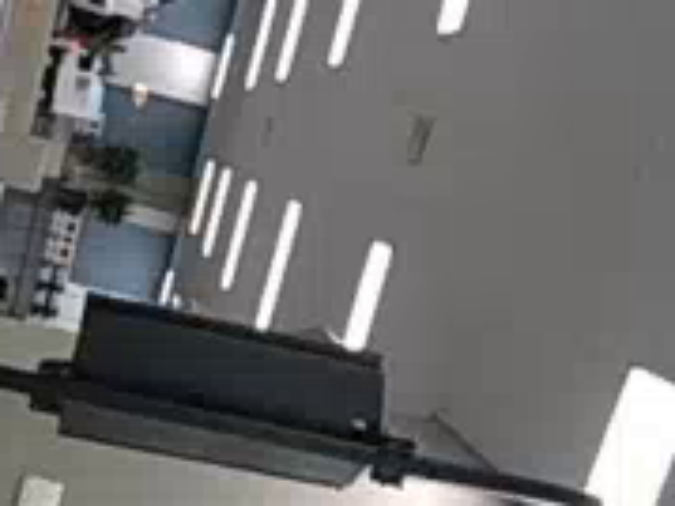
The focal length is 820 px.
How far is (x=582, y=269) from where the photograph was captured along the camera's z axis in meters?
2.856

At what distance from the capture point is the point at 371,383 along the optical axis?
190.2 cm

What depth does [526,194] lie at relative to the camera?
336.7 centimetres

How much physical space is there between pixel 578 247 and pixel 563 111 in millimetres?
609

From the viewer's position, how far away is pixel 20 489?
7.768ft

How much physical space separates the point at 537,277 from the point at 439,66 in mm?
1905

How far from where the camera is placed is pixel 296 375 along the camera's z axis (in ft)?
6.054

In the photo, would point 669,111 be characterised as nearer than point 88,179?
Yes

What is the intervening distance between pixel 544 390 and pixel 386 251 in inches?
75.12

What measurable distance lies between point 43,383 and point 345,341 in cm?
326.4

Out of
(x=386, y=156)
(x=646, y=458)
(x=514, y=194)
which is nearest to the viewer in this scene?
(x=646, y=458)

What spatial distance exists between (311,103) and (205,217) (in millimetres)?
2576

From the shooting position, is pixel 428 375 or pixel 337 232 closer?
pixel 428 375

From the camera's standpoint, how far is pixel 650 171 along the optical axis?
8.751 feet

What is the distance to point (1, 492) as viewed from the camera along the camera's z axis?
2.353 metres

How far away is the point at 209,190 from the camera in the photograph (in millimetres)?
9696

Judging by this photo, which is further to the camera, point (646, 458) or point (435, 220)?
point (435, 220)

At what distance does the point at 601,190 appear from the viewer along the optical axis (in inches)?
113.27

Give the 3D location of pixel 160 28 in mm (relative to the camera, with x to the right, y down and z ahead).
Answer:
(-2165, -2742, 9863)

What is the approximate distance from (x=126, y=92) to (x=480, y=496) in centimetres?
813.5

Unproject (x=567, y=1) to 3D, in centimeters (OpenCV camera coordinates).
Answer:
(86.7, -97.5, 347.2)

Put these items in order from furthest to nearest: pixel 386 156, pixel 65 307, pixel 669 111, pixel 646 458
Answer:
1. pixel 65 307
2. pixel 386 156
3. pixel 669 111
4. pixel 646 458

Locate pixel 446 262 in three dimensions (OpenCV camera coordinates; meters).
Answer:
(0.472, 0.047, 3.871)
